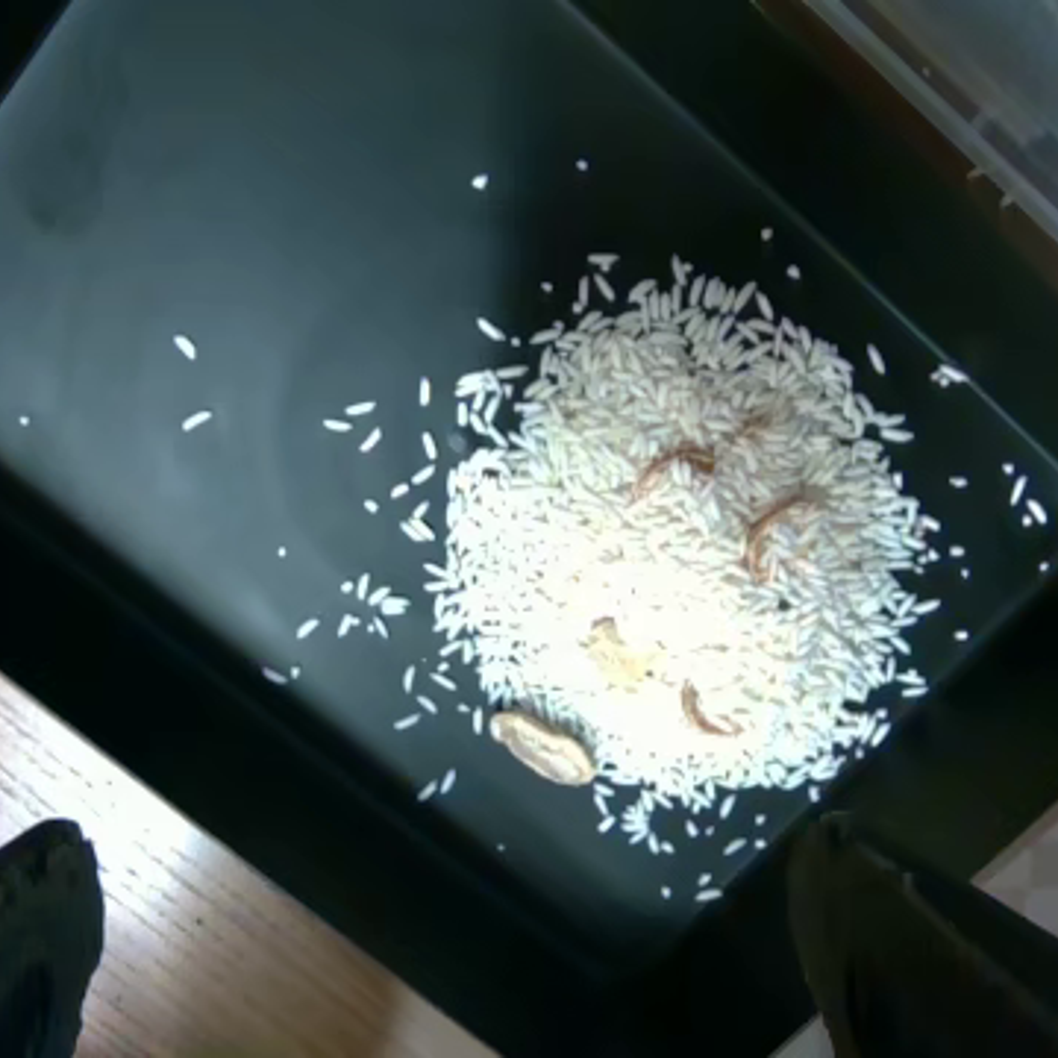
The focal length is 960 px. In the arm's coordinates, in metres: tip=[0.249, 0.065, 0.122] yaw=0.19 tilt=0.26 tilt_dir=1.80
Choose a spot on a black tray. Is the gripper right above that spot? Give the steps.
Black tray: pixel (213, 192)
Going straight down, the gripper lands at: (442, 569)
Offset right in the image ≈ -0.050 m
Offset up in the image ≈ 0.084 m
Image right, in the arm's axes = (cos(yaw), sin(yaw)) = (cos(0.19), sin(0.19)) = (0.982, 0.189)
Image up, in the arm's axes = (-sin(yaw), cos(yaw)) = (-0.189, 0.982)
Move = offset right * image right + offset up * image up = -0.050 * (0.982, 0.189) + 0.084 * (-0.189, 0.982) = (-0.065, 0.073) m
Goal = tip + move = (0.249, 0.065) + (-0.065, 0.073) = (0.184, 0.138) m
Distance to move = sqrt((-0.065)^2 + 0.073^2) = 0.098 m
Lined up (within 0.02 m)? 0.098 >= 0.02, so no
